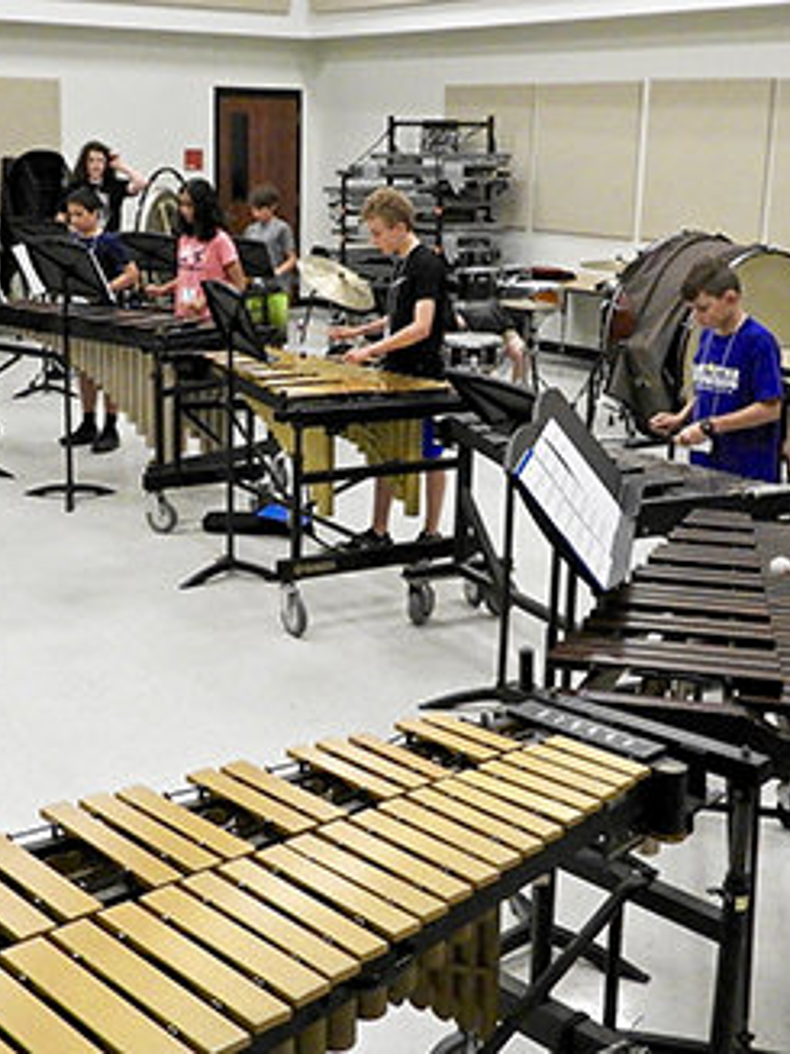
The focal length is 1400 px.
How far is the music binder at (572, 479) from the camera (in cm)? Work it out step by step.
Edge pixels: (518, 429), (631, 571)
Actual span ≈ 35.1 cm
Span in the image = sqrt((631 - 518)^2 + (571 - 429)^2) = 181 px
Depth = focal length * actual span / span in the image = 1400 * 35.1 / 181 = 271.5 cm
